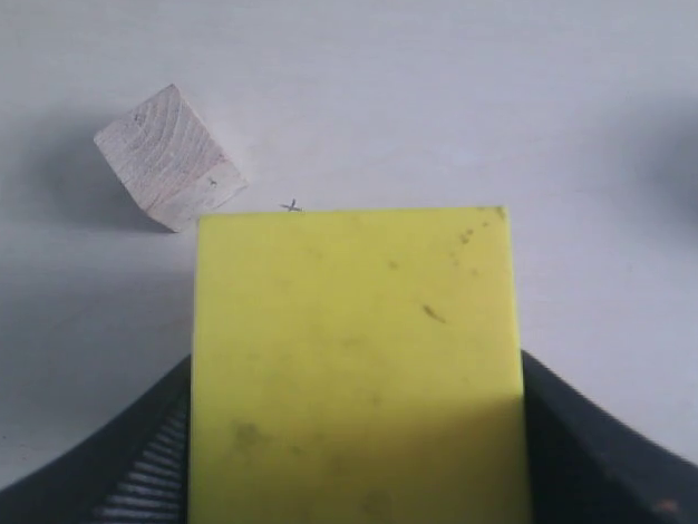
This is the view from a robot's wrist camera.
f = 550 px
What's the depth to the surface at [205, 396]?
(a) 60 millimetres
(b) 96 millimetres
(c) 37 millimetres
b
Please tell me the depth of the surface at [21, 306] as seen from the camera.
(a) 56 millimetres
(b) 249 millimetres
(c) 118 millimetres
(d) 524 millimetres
b
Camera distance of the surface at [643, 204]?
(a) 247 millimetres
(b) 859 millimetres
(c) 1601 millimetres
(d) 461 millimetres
a
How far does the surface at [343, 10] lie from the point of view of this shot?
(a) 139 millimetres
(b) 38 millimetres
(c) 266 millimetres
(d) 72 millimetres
c
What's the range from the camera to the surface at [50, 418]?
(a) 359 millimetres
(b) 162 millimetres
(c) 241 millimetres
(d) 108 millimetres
c
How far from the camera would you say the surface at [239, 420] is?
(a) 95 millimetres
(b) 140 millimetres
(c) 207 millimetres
a
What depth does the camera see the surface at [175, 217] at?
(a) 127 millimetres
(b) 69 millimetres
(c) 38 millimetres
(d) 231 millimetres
d
